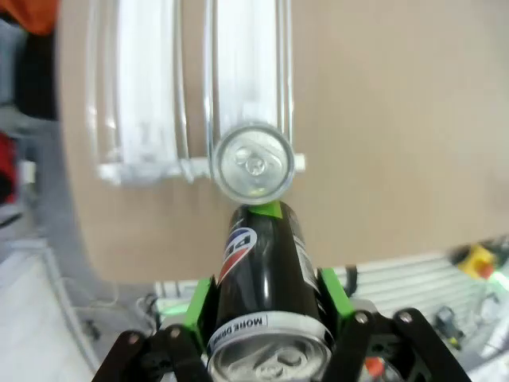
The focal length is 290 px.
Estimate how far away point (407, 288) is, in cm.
58.5
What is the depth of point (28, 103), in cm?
72.2
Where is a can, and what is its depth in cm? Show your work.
Pixel: (253, 162)
Edge pixels: (213, 164), (294, 164)
Size in the image = 294 - 213 = 81 px
True size ≈ 5.4 cm
Depth = focal length · true size / size in the image = 290 · 5.4 / 81 = 19.3 cm
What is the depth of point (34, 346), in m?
1.044
